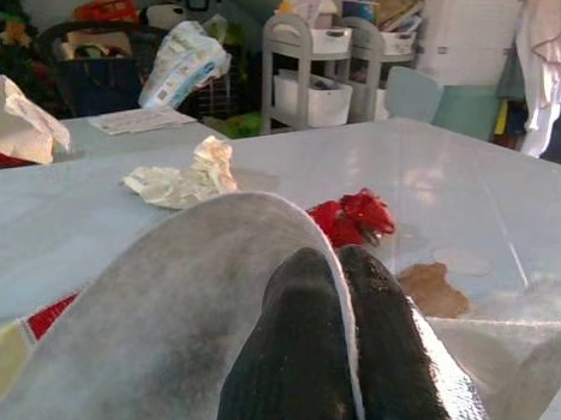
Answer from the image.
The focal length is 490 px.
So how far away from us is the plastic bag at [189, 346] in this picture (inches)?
Approximately 5.7 inches.
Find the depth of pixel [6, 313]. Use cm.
The camera is 31.8 centimetres from pixel [6, 313].
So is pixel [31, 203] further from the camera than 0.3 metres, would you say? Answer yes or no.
yes
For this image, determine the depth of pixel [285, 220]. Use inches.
The depth is 4.5 inches.
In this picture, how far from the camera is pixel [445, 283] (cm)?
The depth is 33.9 centimetres.
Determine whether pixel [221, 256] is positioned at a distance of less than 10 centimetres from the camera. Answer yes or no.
no
